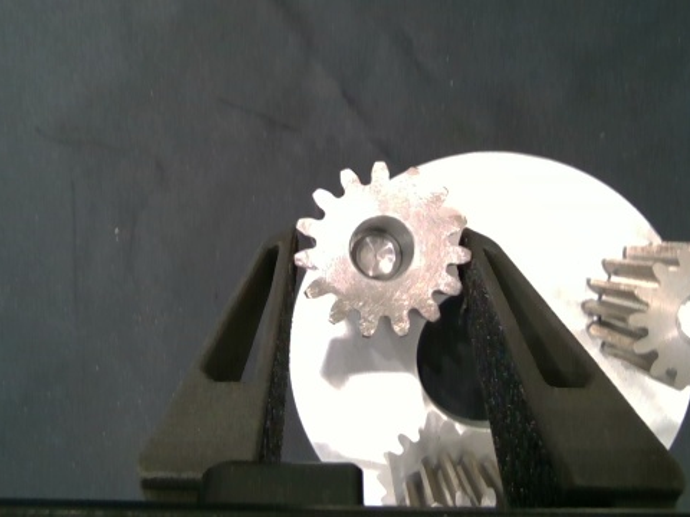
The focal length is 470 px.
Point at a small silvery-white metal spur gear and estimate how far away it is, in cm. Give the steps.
Position in the image: (387, 231)
Edge pixels: (308, 249), (465, 249)
Size in the image = 465 − 308 = 157 px
True size ≈ 3.6 cm
Distance = focal length × true size / size in the image = 470 × 3.6 / 157 = 10.8 cm
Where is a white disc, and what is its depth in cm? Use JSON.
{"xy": [557, 217], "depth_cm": 16.1}
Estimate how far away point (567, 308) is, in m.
0.162
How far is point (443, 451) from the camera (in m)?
0.163
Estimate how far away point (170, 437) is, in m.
0.068
